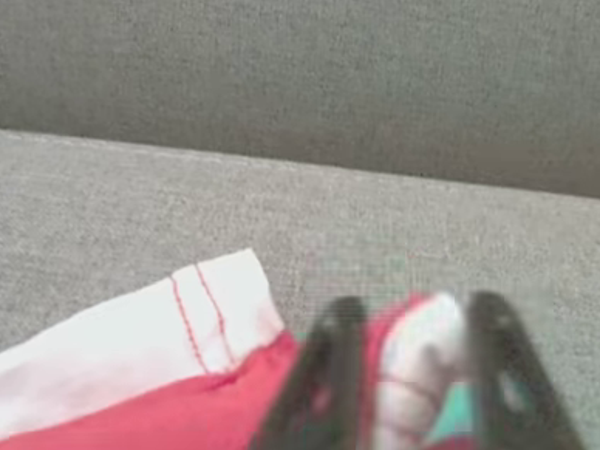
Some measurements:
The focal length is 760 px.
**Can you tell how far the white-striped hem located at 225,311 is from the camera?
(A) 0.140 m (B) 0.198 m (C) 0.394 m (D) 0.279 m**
(A) 0.140 m

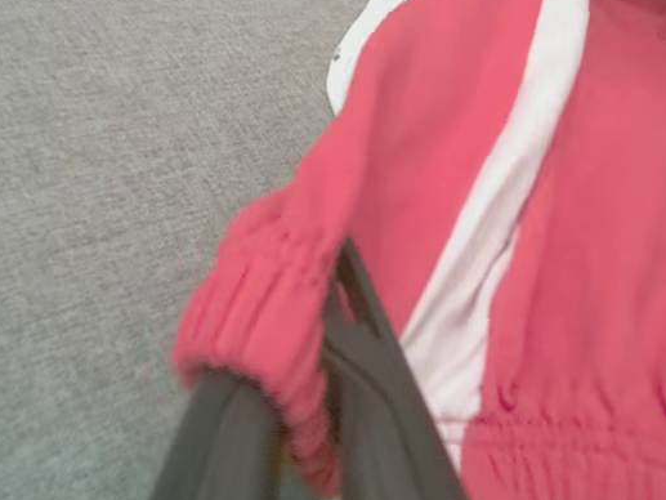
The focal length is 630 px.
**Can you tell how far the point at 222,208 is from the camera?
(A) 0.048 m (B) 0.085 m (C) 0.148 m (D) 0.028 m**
(C) 0.148 m

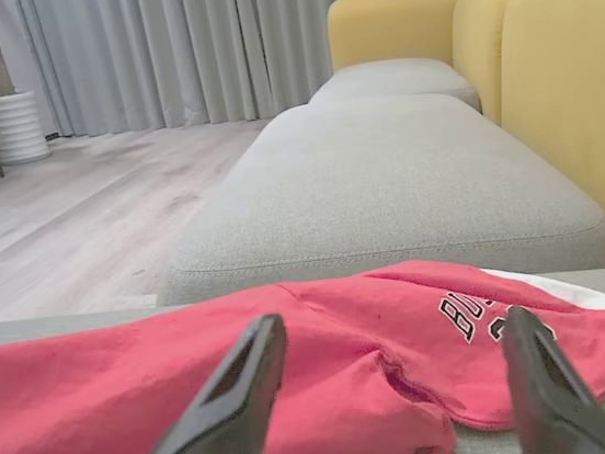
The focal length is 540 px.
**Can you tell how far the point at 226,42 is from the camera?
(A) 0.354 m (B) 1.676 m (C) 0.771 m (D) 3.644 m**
(D) 3.644 m

